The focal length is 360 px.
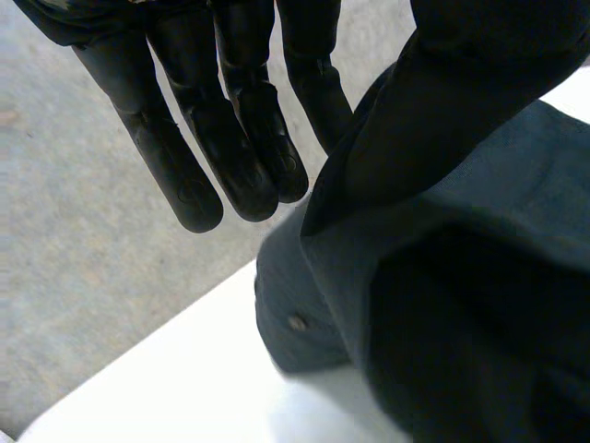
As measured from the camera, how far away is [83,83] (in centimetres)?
54.4

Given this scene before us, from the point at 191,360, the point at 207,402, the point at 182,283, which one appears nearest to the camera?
the point at 207,402

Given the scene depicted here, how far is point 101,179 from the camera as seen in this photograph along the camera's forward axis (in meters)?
0.579

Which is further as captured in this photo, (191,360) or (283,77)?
(283,77)

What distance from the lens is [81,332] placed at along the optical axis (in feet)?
2.008

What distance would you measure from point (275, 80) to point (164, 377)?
526mm

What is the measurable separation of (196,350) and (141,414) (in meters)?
0.106

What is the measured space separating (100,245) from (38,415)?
311 millimetres

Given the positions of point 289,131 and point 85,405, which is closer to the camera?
point 85,405

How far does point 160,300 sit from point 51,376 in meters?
0.213

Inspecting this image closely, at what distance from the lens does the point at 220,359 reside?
0.487m

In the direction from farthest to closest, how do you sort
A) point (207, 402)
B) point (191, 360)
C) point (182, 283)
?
point (182, 283) → point (191, 360) → point (207, 402)

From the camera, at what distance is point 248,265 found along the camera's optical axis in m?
0.696

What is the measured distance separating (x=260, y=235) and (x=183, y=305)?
19.2 centimetres

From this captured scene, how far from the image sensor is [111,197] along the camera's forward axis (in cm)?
58.9

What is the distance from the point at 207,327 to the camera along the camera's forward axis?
1.893 feet

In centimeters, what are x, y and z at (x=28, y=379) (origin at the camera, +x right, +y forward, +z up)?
(-44.4, 59.4, -25.7)

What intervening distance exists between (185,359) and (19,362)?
0.294 meters

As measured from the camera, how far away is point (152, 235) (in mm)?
627

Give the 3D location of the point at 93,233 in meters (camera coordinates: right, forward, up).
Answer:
(-0.331, 0.588, -0.014)

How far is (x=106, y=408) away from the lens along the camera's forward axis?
0.526 meters

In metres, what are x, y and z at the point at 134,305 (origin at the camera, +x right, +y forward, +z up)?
(-0.286, 0.637, -0.142)

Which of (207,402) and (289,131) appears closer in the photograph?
(207,402)
